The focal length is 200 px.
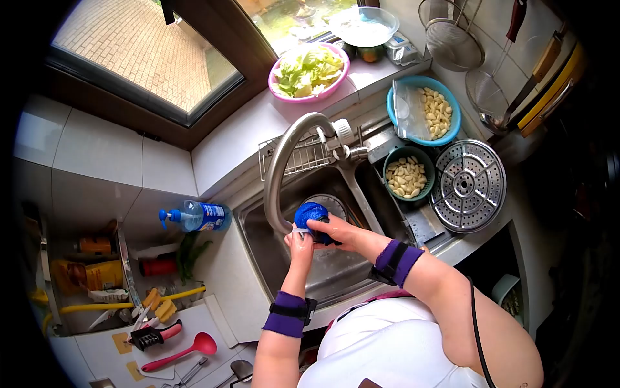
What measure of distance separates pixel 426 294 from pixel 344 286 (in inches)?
15.17

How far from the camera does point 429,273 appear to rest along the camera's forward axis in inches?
11.54

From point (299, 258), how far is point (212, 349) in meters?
0.473

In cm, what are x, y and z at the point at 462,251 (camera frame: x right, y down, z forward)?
(41.8, 15.5, 44.1)

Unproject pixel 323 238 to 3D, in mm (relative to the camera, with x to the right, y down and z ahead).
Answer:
(18, 96, 458)

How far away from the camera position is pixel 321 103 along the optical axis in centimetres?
50.5

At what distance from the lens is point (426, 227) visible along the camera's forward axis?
0.515 m

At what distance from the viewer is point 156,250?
2.111 ft

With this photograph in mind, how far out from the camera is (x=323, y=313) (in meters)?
0.533

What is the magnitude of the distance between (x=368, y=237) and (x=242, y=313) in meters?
0.580

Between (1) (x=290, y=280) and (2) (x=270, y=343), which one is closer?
(2) (x=270, y=343)

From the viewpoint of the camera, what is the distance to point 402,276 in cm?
33.6

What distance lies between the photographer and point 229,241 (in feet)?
2.171

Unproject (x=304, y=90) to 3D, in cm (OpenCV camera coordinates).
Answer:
(-2.9, -26.8, 45.1)

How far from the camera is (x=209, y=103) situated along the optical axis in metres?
0.538

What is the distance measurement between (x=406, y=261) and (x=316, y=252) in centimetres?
49.2

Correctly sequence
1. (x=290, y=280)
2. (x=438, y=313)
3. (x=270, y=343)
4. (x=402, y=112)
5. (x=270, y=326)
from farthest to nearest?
(x=402, y=112), (x=290, y=280), (x=270, y=326), (x=270, y=343), (x=438, y=313)

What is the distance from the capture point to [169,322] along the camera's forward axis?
0.424m

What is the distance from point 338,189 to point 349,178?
200 millimetres

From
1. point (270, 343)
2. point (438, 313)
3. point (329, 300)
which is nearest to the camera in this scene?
point (438, 313)

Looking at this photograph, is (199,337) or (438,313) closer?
(438,313)

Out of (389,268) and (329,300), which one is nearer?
(389,268)

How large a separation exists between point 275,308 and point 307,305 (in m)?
0.082
